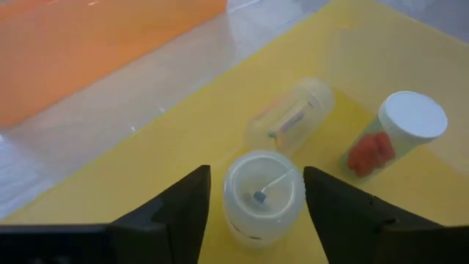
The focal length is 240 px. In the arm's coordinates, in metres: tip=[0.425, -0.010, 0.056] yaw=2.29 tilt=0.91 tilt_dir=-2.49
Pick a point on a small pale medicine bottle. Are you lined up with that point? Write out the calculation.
Small pale medicine bottle: pixel (261, 197)
Where the gripper would land, going straight down: (258, 177)
Error right in the image: about 0.001 m
Error up in the image: about -0.009 m
Image right, in the arm's axes = (cos(yaw), sin(yaw)) = (cos(2.29), sin(2.29)) = (-0.659, 0.752)
Image up, in the arm's axes = (-sin(yaw), cos(yaw)) = (-0.752, -0.659)
Move = error right * image right + error up * image up = 0.001 * (-0.659, 0.752) + (-0.009) * (-0.752, -0.659) = (0.006, 0.007) m
Target = tip + move = (0.425, -0.010) + (0.006, 0.007) = (0.431, -0.003) m
Length of the move = sqrt(0.006^2 + 0.007^2) = 0.009 m
Lined up (within 0.02 m)? 0.009 < 0.02, so yes
